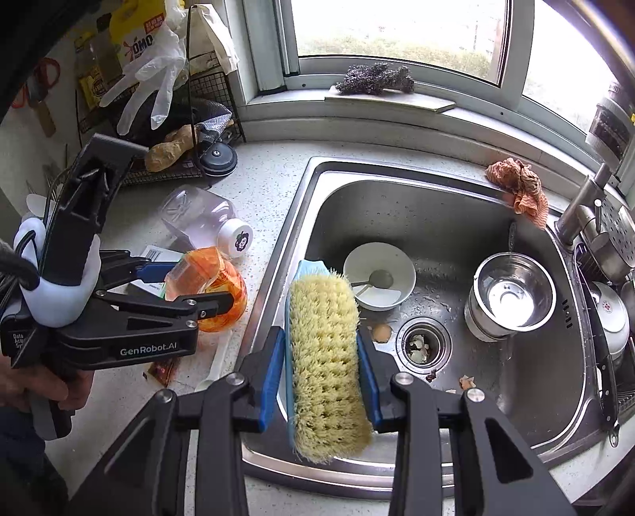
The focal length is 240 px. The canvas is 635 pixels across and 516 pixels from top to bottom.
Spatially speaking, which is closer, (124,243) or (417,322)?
(124,243)

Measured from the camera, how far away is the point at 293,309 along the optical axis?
105mm

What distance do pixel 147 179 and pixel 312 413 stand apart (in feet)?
1.499

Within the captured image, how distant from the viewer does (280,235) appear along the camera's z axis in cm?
26.0

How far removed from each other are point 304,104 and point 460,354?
0.503 m

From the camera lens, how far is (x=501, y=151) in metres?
0.291

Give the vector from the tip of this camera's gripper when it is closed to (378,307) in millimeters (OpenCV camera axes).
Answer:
(89, 23, 233)

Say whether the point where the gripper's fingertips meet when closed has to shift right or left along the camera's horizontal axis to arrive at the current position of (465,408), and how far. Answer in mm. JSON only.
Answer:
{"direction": "right", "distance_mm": 45}

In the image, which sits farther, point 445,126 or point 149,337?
point 445,126

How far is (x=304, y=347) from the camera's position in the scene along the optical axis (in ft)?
0.309

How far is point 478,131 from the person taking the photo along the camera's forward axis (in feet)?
0.943

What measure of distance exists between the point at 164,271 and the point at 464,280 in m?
0.481

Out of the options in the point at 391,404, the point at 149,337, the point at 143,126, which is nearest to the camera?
the point at 391,404

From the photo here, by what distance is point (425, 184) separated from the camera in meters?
0.307

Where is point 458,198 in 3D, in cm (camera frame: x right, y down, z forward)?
(20.5, -10.6, 30.2)

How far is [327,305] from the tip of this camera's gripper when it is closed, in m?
0.032

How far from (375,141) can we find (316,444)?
41.1cm

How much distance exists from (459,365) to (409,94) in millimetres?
477

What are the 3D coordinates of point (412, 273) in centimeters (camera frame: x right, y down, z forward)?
(15.2, 0.6, 37.5)

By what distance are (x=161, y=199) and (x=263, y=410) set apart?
40.3 cm

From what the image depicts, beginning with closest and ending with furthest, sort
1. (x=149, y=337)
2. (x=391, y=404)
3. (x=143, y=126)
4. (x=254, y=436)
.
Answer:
(x=391, y=404) → (x=149, y=337) → (x=254, y=436) → (x=143, y=126)

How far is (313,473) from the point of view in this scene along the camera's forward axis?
5.24 inches

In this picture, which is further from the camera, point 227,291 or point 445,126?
point 445,126

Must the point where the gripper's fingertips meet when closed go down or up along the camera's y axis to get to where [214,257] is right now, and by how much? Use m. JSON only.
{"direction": "up", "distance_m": 0.046}

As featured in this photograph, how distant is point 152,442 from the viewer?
0.041 m

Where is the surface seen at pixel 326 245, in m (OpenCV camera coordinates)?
(0.009, -0.035, 0.345)

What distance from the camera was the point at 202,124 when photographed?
27.1cm
